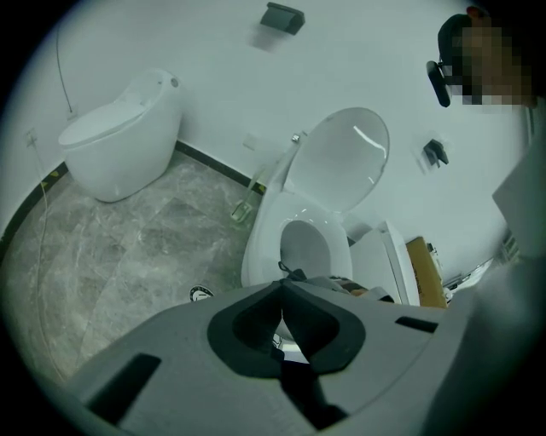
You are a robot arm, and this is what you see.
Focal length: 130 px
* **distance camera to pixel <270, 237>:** 34.9 cm
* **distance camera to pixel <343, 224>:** 108.0 cm
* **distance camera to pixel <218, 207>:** 78.1 cm
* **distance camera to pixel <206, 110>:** 63.0 cm
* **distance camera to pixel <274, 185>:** 50.3 cm
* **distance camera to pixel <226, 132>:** 72.7 cm
